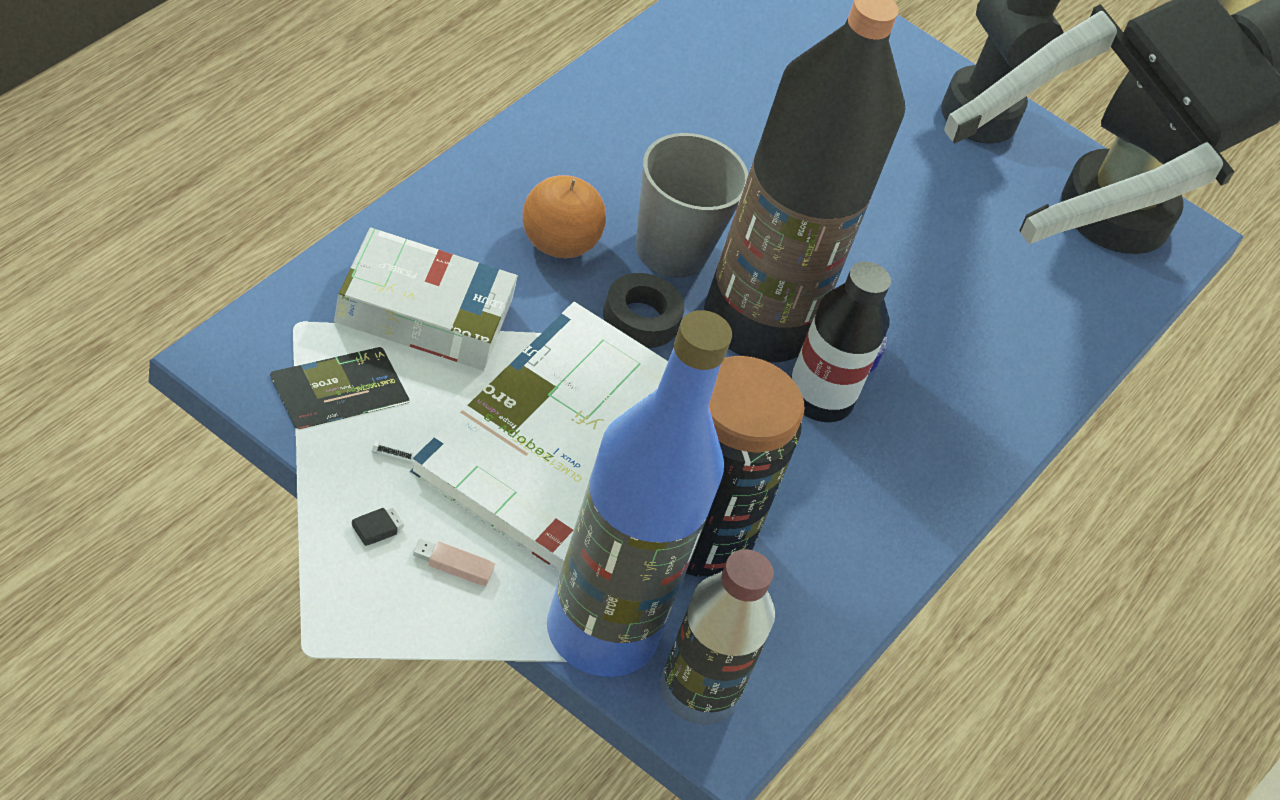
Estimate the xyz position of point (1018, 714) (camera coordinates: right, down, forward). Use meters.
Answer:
(0.420, 0.349, 2.435)

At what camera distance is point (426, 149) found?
2815 millimetres

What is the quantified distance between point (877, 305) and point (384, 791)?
35.83 inches

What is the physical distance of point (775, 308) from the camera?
1.60 meters

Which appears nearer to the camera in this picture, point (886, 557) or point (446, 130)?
point (886, 557)

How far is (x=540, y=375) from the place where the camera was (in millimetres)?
1572

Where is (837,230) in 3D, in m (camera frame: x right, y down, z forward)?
(0.139, -0.120, 1.549)

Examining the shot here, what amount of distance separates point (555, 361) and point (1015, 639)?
42.65 inches

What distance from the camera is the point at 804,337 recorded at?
164.2cm

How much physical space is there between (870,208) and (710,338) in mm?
583

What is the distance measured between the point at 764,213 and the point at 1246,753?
3.978 feet

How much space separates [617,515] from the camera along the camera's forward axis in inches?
51.84

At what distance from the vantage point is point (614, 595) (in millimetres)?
1369

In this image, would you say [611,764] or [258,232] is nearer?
[611,764]

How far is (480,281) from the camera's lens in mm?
1596

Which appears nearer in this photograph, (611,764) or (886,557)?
(886,557)

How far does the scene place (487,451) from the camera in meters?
1.52
